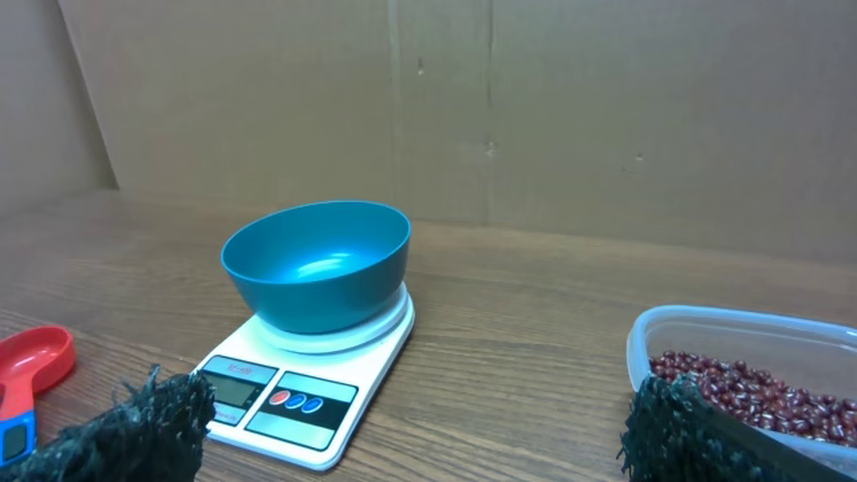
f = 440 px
Question: Measured horizontally, which side edge of the photo is a longer distance from the scale seen at <296, 382>: right or left?
Answer: right

Question: Taking x to grow rightward, would the offset dx = x_centre - x_object for the scale seen at <296, 382> be negative or positive?
Answer: positive

